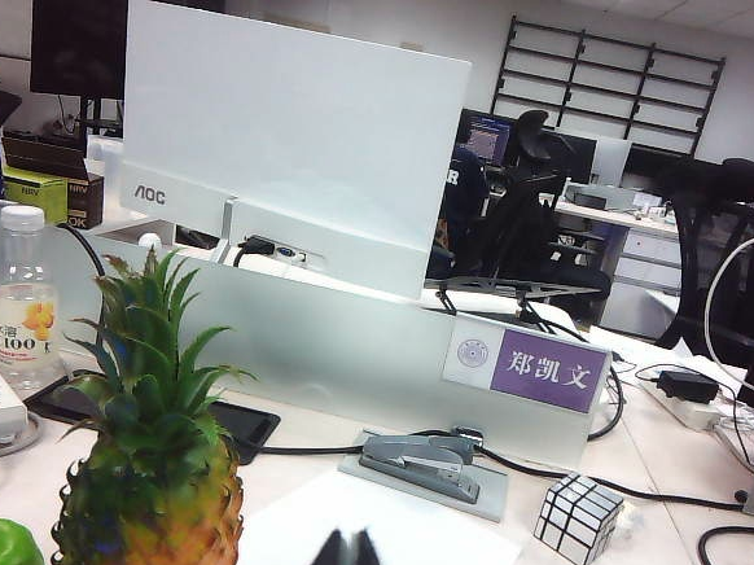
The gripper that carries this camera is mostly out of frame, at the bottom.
The forward distance from the fingertips along the approach axis to the upright pineapple seen at (x=148, y=512) is 0.138 m.
The arm's lateral step to align the jaws with the upright pineapple seen at (x=148, y=512) is 0.124 m left.
